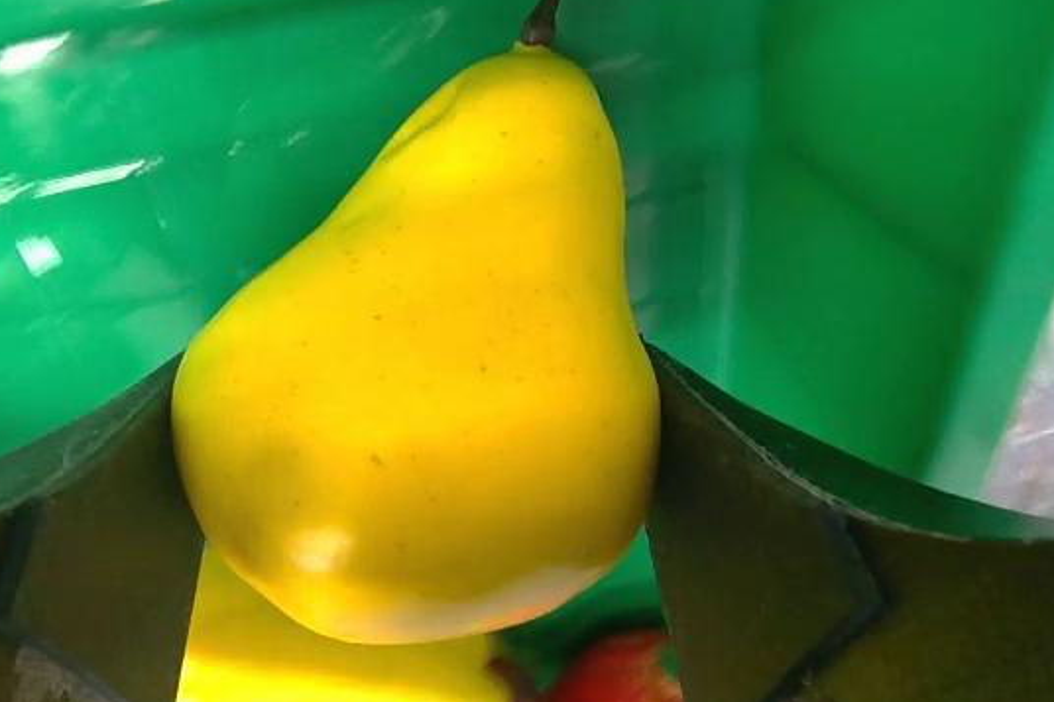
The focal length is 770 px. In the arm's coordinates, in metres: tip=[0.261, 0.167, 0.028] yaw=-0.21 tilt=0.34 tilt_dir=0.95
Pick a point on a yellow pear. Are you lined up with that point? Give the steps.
Yellow pear: at (415, 413)
Spot straight below the gripper: (426, 366)
Offset right in the picture ≈ -0.007 m
Offset up in the picture ≈ 0.027 m (measured in the arm's xy plane; from this camera angle, the point appears below the landing spot)
Picture right, in the arm's axes = (cos(yaw), sin(yaw)) = (cos(-0.21), sin(-0.21)) = (0.978, -0.208)
Picture up, in the arm's axes = (-sin(yaw), cos(yaw)) = (0.208, 0.978)
Move = offset right × picture right + offset up × picture up = -0.007 × (0.978, -0.208) + 0.027 × (0.208, 0.978) = (-0.001, 0.028) m
Target = tip + move = (0.261, 0.167) + (-0.001, 0.028) = (0.260, 0.195) m
Length of the move = √((-0.001)² + 0.028²) = 0.028 m
Lined up (within 0.02 m)? 0.028 ≥ 0.02, so no
